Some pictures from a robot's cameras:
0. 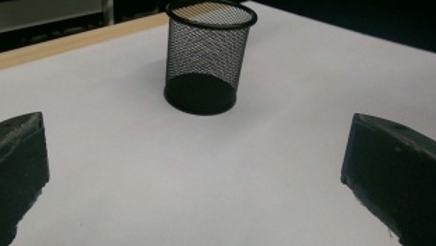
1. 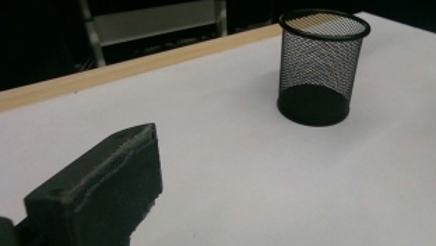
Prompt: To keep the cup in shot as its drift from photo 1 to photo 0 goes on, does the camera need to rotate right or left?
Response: left

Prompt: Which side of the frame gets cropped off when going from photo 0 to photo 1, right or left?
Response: right

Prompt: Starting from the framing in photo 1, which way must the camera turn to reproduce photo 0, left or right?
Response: right

